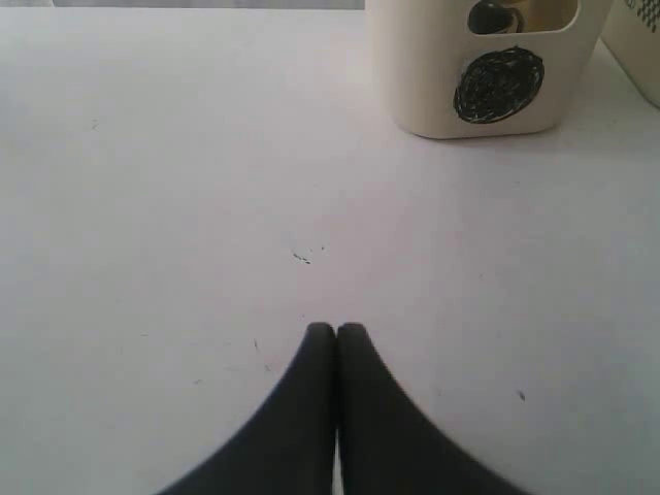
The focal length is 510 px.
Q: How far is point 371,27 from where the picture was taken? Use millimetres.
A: 432 mm
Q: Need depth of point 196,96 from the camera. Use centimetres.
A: 47.3 cm
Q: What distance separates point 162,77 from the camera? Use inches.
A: 19.7 in
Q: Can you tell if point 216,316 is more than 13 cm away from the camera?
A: Yes
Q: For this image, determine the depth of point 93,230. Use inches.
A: 13.2 in
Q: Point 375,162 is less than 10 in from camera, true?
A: No
